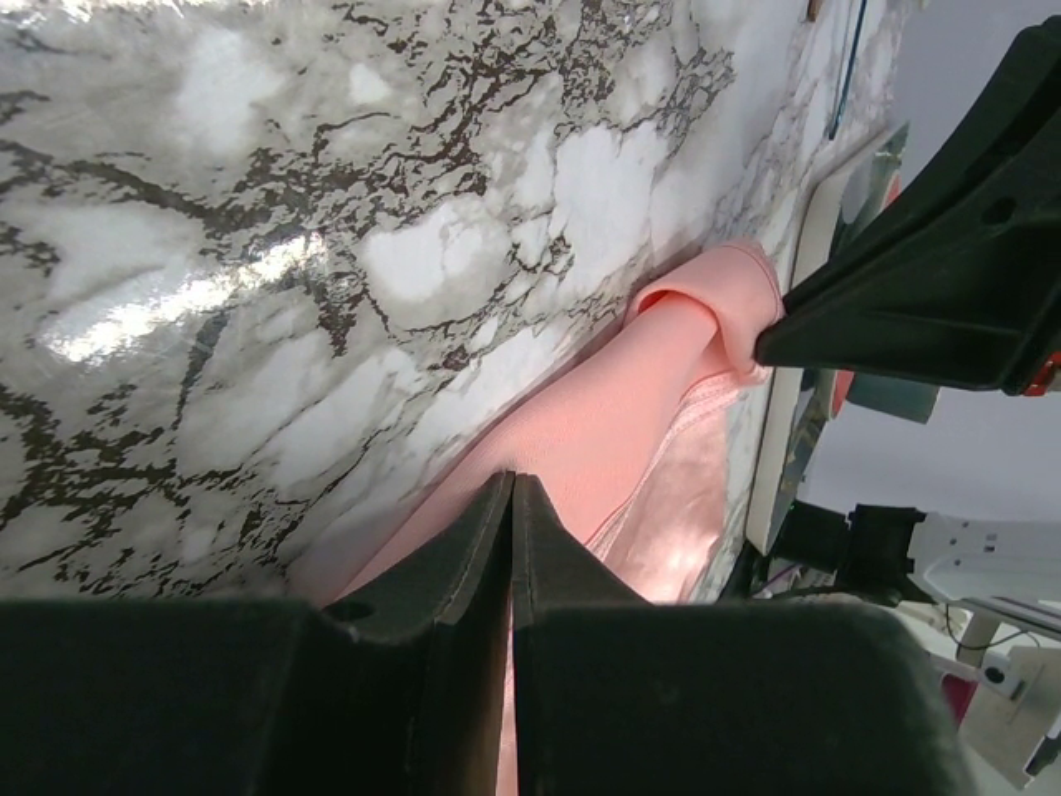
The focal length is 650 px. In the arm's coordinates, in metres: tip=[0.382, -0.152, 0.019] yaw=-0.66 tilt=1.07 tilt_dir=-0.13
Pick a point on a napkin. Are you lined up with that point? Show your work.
Napkin: at (630, 431)
Spot straight below the gripper: (489, 482)
Gap right in the image: about 0.057 m
Gap up in the image: about -0.008 m, after correcting for the viewing angle (in raw pixels, the point is above the landing spot)
Image right, in the arm's axes = (cos(yaw), sin(yaw)) = (cos(-0.66), sin(-0.66)) = (0.790, -0.613)
Image up, in the arm's axes = (-sin(yaw), cos(yaw)) = (0.613, 0.790)
Move = gap right * image right + gap up * image up = 0.057 * (0.790, -0.613) + (-0.008) * (0.613, 0.790) = (0.040, -0.041) m
New position = tip + move = (0.382, -0.152) + (0.040, -0.041) = (0.422, -0.193) m
Length of the move = sqrt(0.040^2 + (-0.041)^2) = 0.057 m
Lined up (within 0.02 m)? 0.057 >= 0.02, so no
